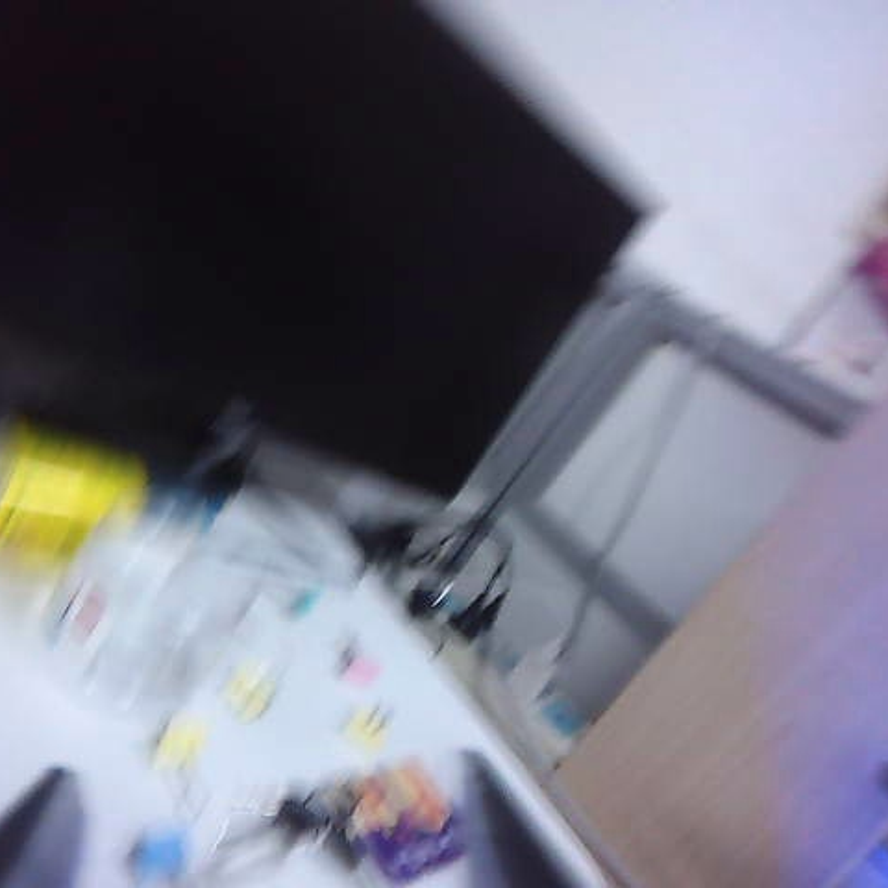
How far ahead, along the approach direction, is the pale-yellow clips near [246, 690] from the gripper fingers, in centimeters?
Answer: approximately 31.8 cm
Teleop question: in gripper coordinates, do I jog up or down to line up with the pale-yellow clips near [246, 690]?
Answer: down
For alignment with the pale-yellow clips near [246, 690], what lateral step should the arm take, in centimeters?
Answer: 5.8 cm left
